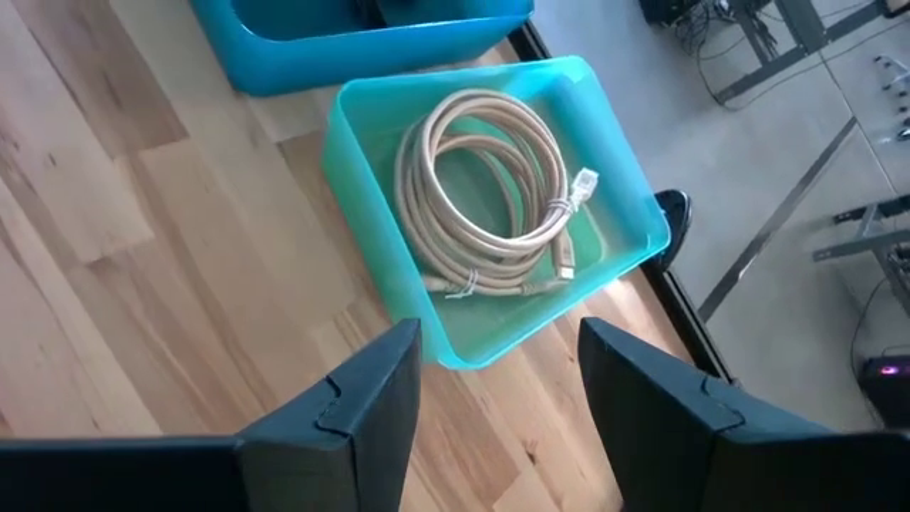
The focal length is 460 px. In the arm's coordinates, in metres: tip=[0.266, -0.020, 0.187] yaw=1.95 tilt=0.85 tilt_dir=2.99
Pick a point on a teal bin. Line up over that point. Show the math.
Teal bin: at (624, 214)
Where the gripper would land: (309, 387)
Offset right in the picture: about 0.262 m
Offset up in the picture: about 0.164 m
Picture right, in the arm's axes = (cos(yaw), sin(yaw)) = (cos(1.95), sin(1.95)) = (-0.370, 0.929)
Picture up, in the arm's axes = (-sin(yaw), cos(yaw)) = (-0.929, -0.370)
Move = offset right * picture right + offset up * picture up = 0.262 * (-0.370, 0.929) + 0.164 * (-0.929, -0.370) = (-0.249, 0.183) m
Goal = tip + move = (0.266, -0.020) + (-0.249, 0.183) = (0.017, 0.163) m
Distance to move = sqrt((-0.249)^2 + 0.183^2) = 0.309 m
Lined up before the move (within 0.02 m)? 0.309 >= 0.02, so no
